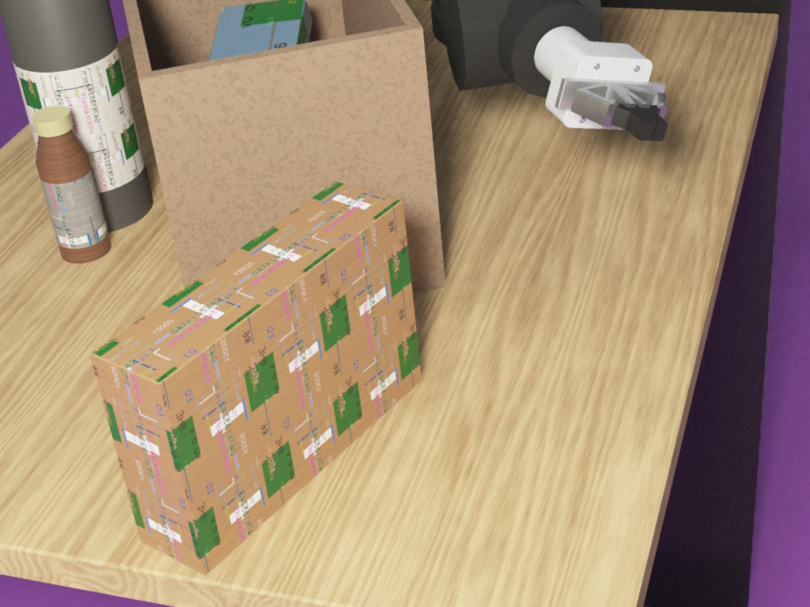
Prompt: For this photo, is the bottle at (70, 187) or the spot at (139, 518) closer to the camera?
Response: The spot at (139, 518)

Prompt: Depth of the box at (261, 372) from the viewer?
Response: 33.3 inches

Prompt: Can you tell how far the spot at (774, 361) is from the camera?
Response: 98.8 inches

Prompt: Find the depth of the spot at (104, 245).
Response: 46.5 inches

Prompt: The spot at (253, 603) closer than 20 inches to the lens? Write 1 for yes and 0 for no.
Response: 0

